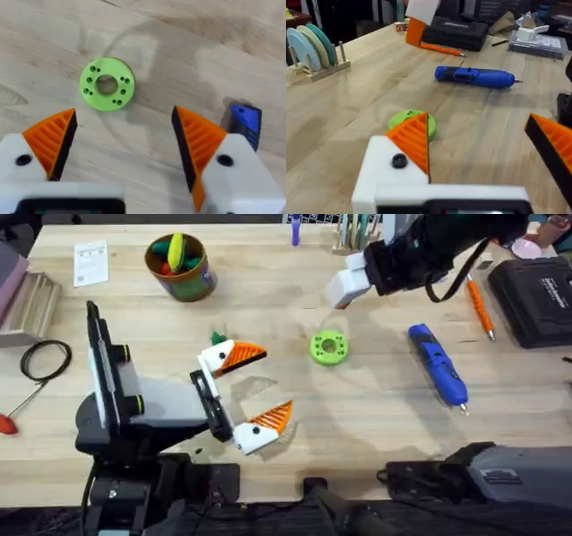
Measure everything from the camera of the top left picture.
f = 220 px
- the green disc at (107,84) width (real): 9 cm.
